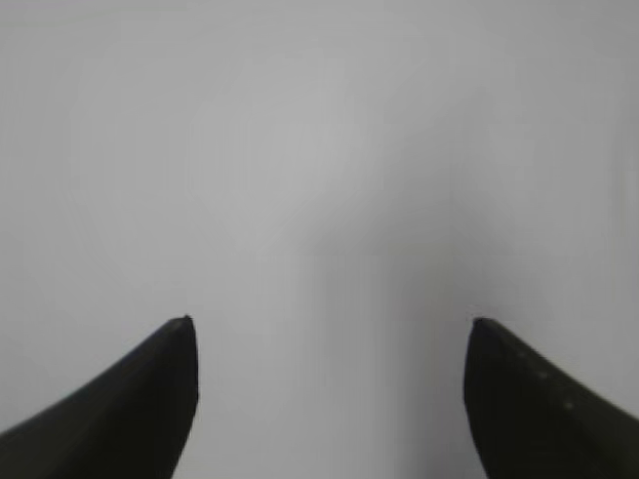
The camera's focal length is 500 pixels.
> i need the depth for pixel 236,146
Pixel 236,146 lies at roughly 0.320 meters from the camera.
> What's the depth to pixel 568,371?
From the viewpoint of this photo, pixel 568,371 is 0.338 meters away.
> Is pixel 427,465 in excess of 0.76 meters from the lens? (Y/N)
N.
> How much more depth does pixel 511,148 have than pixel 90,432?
Pixel 511,148 is more remote from the camera than pixel 90,432 by 0.242 meters.
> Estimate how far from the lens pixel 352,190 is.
Pixel 352,190 is at a depth of 0.323 meters.
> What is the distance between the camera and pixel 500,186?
The distance between the lens and pixel 500,186 is 0.319 meters.
